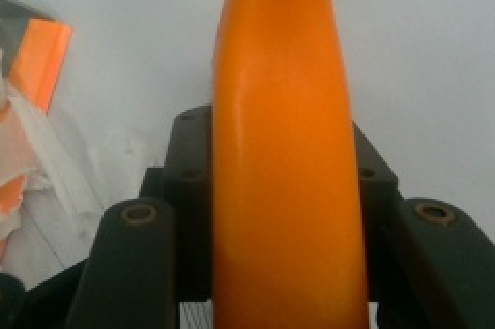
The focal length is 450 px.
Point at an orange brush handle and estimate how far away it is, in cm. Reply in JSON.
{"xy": [290, 303], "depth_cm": 6.7}
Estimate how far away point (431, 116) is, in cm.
14.9
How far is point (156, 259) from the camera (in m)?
0.062
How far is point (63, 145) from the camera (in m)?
0.165
